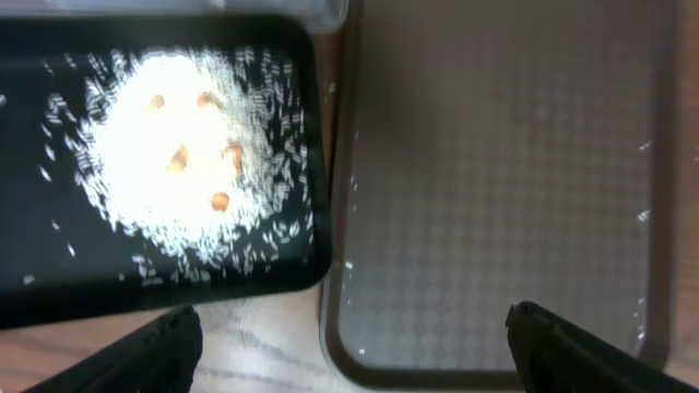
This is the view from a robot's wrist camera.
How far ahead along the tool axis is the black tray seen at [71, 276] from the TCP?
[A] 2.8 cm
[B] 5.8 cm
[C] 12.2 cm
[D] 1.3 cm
[C] 12.2 cm
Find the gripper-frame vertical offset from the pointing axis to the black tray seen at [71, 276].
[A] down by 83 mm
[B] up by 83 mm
[A] down by 83 mm
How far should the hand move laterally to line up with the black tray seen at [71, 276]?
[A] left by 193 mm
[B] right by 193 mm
[A] left by 193 mm
